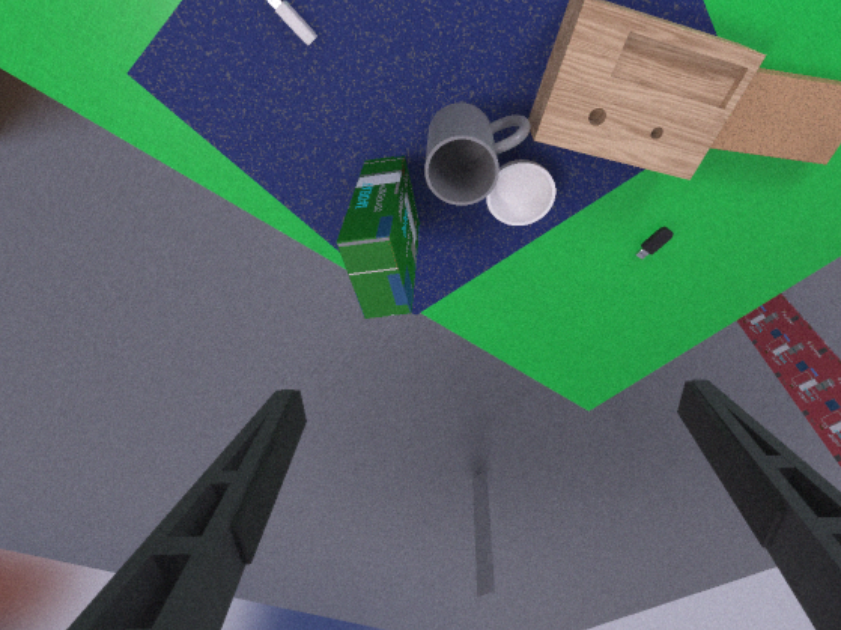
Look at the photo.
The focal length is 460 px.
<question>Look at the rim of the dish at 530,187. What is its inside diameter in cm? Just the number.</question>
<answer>6.7</answer>
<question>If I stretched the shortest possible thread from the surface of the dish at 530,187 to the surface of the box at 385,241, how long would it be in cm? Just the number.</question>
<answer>8.0</answer>
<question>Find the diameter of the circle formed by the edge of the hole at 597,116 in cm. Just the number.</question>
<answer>1.6</answer>
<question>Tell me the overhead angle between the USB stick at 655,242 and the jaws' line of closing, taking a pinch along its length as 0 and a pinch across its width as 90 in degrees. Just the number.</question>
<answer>53</answer>
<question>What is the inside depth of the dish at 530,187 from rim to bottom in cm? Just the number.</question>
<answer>2.5</answer>
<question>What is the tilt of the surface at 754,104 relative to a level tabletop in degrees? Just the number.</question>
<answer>0</answer>
